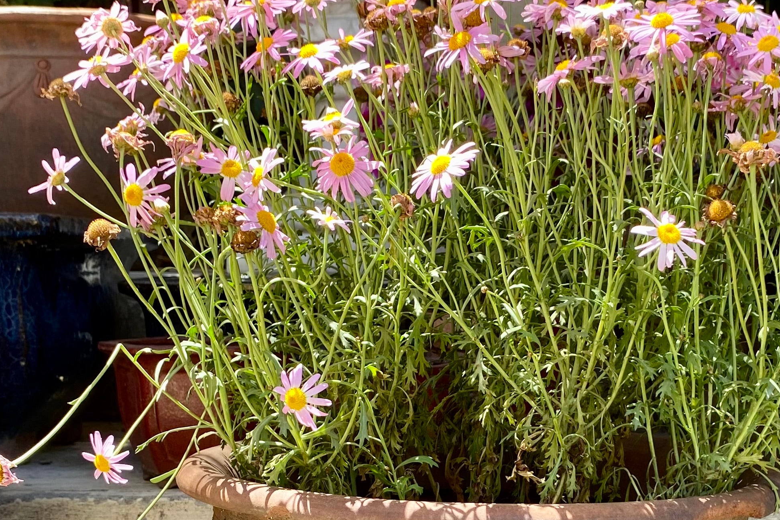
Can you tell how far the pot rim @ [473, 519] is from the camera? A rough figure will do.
1.2 meters
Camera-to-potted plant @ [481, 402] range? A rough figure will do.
1.4 meters
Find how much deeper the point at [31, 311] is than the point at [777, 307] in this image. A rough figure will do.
0.6 meters
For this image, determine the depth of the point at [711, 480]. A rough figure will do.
1.3 meters
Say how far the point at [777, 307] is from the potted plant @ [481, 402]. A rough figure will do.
0.2 meters
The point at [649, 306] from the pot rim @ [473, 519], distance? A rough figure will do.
0.2 meters
